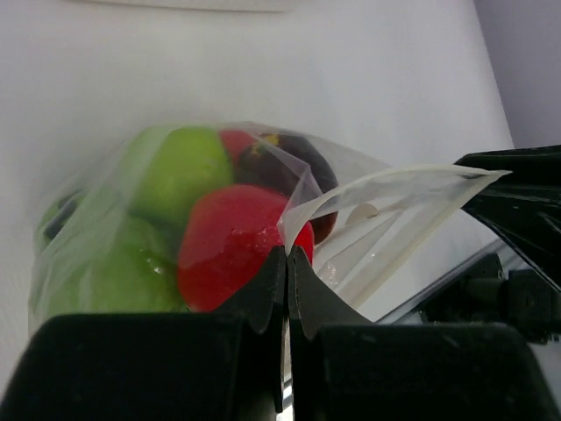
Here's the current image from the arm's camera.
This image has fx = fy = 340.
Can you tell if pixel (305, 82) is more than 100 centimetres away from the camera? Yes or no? No.
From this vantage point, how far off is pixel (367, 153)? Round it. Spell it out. Forty-five centimetres.
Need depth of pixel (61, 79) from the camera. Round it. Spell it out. Twenty-nine centimetres.
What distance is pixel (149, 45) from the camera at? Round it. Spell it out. Thirty-two centimetres.
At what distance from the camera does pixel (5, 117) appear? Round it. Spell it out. Twenty-seven centimetres.
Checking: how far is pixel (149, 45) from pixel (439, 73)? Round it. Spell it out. Forty-four centimetres.
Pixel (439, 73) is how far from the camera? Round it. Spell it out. Fifty-four centimetres.
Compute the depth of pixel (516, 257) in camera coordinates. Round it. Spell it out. Fifty-nine centimetres.
